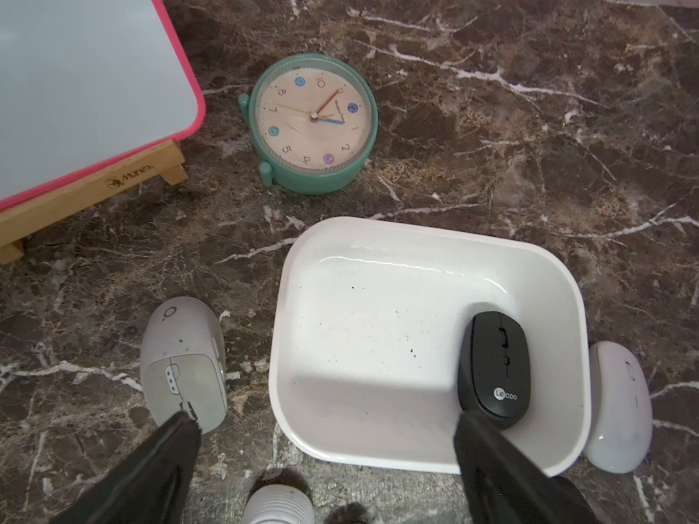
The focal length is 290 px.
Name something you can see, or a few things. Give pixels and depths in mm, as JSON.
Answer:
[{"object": "storage box", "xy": [369, 339], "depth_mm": 280}]

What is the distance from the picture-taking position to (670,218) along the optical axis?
1.202ft

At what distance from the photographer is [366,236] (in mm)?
256

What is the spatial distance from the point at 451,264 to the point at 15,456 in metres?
0.405

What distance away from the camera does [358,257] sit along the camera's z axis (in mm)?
291

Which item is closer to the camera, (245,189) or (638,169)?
(245,189)

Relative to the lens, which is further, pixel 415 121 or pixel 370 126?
pixel 415 121

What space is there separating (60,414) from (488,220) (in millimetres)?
432

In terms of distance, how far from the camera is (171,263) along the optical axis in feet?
0.863

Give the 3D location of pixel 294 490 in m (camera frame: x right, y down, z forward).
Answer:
(-0.046, 0.175, 0.238)

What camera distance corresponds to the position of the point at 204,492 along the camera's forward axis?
0.236 metres

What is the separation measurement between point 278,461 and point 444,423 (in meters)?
0.151

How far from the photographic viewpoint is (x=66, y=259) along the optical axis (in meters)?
0.247

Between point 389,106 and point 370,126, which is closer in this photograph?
point 370,126

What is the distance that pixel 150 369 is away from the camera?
0.215 meters

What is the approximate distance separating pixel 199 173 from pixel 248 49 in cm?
14.6

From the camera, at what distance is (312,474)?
0.835ft

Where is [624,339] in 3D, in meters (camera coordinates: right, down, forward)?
(0.283, 0.075, 0.328)
